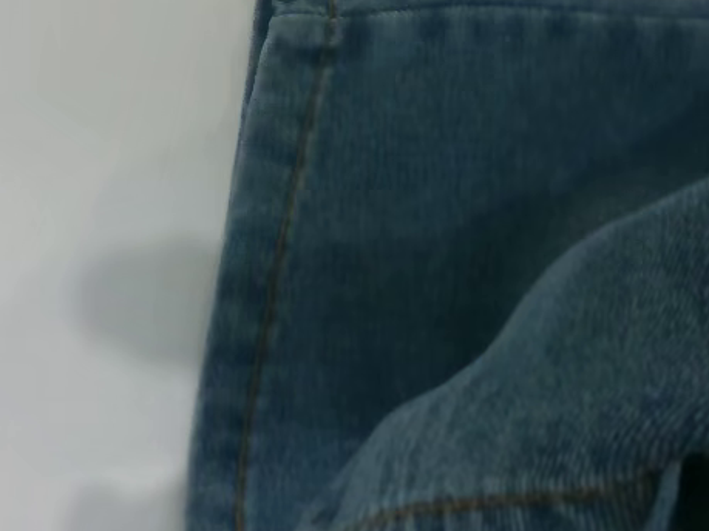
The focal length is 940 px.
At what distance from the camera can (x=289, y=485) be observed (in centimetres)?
24.8

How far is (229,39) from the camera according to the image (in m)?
0.27

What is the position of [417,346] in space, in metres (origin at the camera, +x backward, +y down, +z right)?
(-0.255, 0.022, 0.017)

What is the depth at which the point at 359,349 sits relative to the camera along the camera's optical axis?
0.831ft

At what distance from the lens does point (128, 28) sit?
26.6cm

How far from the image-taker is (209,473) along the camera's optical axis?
0.25m

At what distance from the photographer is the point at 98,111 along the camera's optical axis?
26.1cm

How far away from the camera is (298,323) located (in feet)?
0.83

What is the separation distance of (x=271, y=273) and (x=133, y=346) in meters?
0.04

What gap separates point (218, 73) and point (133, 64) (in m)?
0.02

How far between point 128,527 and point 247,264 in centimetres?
7.4

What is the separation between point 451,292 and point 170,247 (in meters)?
0.08

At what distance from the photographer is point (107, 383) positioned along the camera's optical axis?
0.25m

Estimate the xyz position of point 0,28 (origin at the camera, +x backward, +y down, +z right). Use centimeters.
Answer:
(-26.2, -6.3, -9.4)

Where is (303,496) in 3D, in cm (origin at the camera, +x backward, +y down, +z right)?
(-24.8, 6.0, -1.3)

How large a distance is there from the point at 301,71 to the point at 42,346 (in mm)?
100

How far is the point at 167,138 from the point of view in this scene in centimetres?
26.2

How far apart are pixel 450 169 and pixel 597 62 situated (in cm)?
5.4
